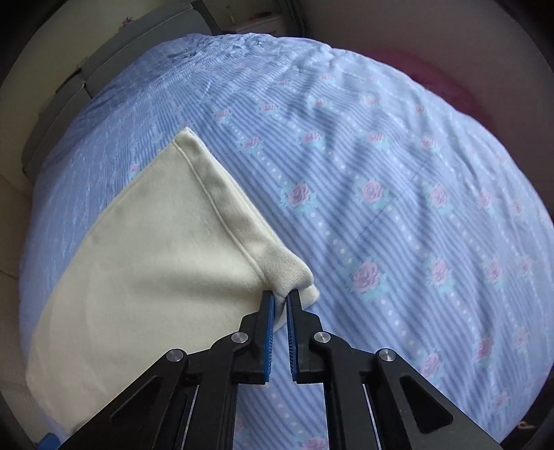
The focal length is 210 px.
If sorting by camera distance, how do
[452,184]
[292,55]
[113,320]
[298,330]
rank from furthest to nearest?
[292,55]
[113,320]
[452,184]
[298,330]

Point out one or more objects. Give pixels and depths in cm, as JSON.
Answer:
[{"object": "cream pants", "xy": [145, 262], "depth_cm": 18.6}]

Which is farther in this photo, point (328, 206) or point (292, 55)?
point (292, 55)

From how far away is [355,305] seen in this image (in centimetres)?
13.3

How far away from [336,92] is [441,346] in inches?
11.31

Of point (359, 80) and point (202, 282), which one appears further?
point (359, 80)

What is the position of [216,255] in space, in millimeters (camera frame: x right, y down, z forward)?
(-48, 14, 161)

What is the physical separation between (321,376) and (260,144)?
0.20 meters

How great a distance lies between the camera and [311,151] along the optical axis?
0.608ft

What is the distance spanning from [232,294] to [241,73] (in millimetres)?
369

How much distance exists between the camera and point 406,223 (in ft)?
0.47

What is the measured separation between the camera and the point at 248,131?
0.22 meters

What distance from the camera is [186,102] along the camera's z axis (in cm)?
30.1

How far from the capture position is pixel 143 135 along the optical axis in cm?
29.8

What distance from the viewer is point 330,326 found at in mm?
133

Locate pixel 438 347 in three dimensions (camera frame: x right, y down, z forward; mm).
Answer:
(113, 77, 105)

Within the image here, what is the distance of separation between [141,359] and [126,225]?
0.499ft

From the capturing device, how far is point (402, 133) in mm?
173
